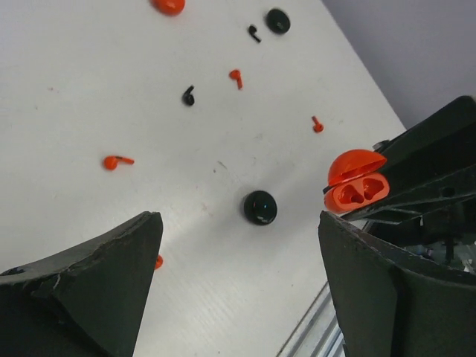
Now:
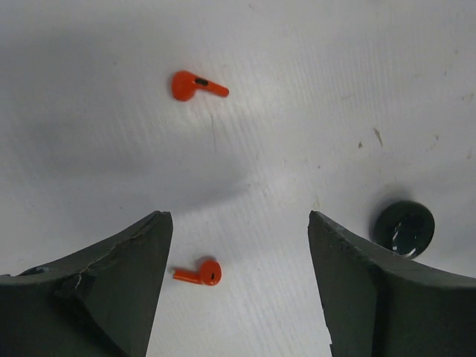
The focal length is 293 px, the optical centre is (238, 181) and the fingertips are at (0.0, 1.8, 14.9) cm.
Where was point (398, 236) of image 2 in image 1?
[256, 208]
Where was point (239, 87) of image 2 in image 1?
[139, 158]
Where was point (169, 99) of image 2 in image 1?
[103, 170]
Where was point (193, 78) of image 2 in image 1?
[114, 157]
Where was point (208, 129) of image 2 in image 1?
[129, 181]
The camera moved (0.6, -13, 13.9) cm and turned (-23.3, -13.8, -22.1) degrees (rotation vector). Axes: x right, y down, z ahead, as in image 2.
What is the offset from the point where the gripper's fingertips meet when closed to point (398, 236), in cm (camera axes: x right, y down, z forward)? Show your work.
Match in image 1: (256, 208)
Lens distortion: small
Without the rotation = (256, 208) rotated by (23.3, 13.8, 22.1) degrees = (342, 107)
Shift in y = 107 - 236 = -129 px
Pixels from centre = 107 - 181 = -74 px
Depth = (focal length * move down - pixels from centre * move ahead) / shift = (293 * (-13) - (-74) * 13.9) / (-129) = (-3809 - (-1028.6)) / (-129) = -2780.4 / (-129) = 21.6 cm
Right of the camera = (x - centre x) * depth / focal length = (398 - 238) * 21.6 / 293 = 11.8 cm
Down from the camera = (y - centre y) * depth / focal length = (236 - 181) * 21.6 / 293 = 4.1 cm
From the fingertips = (right, down, depth) - fingertips = (11.8, 4.1, 21.6) - (0.0, 1.8, 14.9) = (11.8, 2.3, 6.7) cm
Would closing now pinch that exact spot? no
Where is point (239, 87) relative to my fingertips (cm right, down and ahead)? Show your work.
Match in image 1: (139, 158)
Lens distortion: small
Without the rotation = (139, 158) rotated by (23.3, 13.8, 22.1) degrees = (245, 6)
Shift in y = 6 - 87 = -81 px
Pixels from centre = 6 - 181 = -175 px
Depth = (focal length * move down - pixels from centre * move ahead) / shift = (293 * (-13) - (-175) * 13.9) / (-81) = (-3809 - (-2432.5)) / (-81) = -1376.5 / (-81) = 17.0 cm
Right of the camera = (x - centre x) * depth / focal length = (239 - 238) * 17.0 / 293 = 0.1 cm
Down from the camera = (y - centre y) * depth / focal length = (87 - 181) * 17.0 / 293 = -5.5 cm
From the fingertips = (right, down, depth) - fingertips = (0.1, -5.5, 17.0) - (0.0, 1.8, 14.9) = (0.1, -7.3, 2.1) cm
Would closing now pinch that exact spot? no
